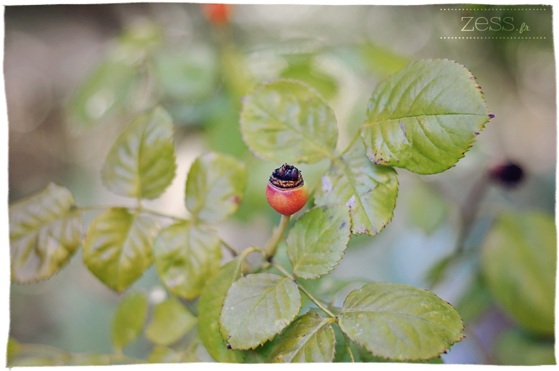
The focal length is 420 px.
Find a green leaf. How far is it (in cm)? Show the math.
Pixel: (423, 116)
Endpoints: (367, 153), (477, 85)
Size in pixels = √((477 − 367)² + (153 − 85)²) = 129 px
Physical size ≈ 3.6 cm
Depth = focal length × physical size / size in pixels = 420 × 3.6 / 129 = 11.7 cm
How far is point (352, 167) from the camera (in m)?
0.131
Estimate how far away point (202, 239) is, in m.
0.148
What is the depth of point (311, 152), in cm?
14.0
